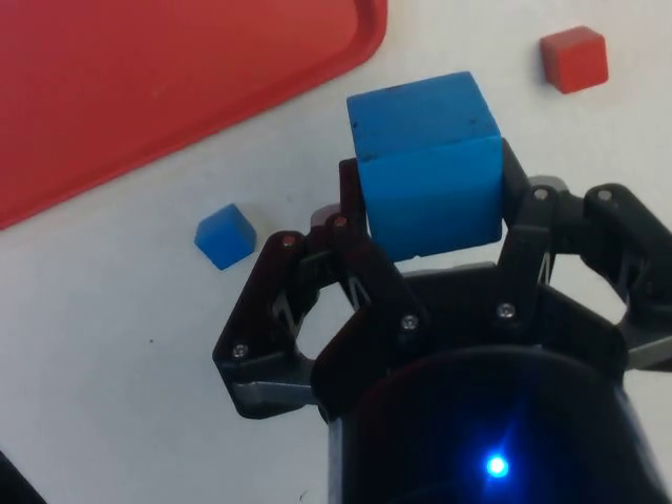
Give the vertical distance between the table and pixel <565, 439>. Approx. 33.5 centimeters.
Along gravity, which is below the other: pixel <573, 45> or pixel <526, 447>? Pixel <573, 45>.
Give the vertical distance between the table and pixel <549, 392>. Approx. 32.5 centimeters.
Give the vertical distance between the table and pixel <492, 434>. Approx. 33.2 centimeters.
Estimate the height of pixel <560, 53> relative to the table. Approx. 3.0 centimeters.
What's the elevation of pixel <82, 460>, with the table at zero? Approx. 0.0 centimeters.
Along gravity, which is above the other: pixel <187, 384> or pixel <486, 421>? Pixel <486, 421>.
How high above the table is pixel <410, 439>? Approx. 33.0 centimeters.
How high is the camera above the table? Approx. 40.7 centimeters.
